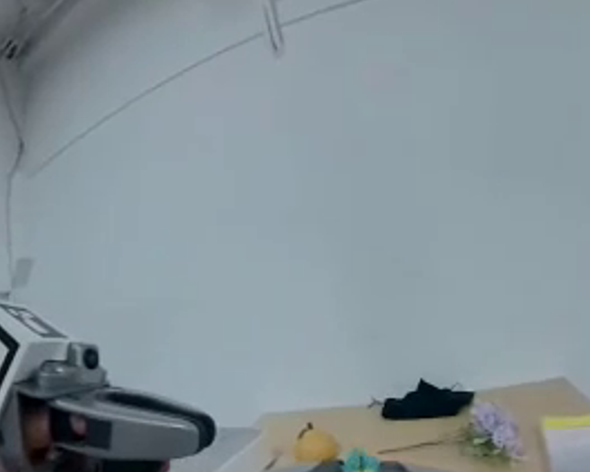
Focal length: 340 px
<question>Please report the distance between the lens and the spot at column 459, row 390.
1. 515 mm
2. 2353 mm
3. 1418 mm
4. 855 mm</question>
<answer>4.</answer>
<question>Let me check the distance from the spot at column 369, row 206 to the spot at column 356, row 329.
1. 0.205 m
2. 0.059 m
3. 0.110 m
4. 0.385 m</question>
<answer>4.</answer>
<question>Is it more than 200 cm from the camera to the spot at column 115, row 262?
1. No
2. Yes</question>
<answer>1.</answer>
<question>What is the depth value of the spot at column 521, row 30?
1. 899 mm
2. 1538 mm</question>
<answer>1.</answer>
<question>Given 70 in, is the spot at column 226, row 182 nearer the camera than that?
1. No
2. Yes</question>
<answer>2.</answer>
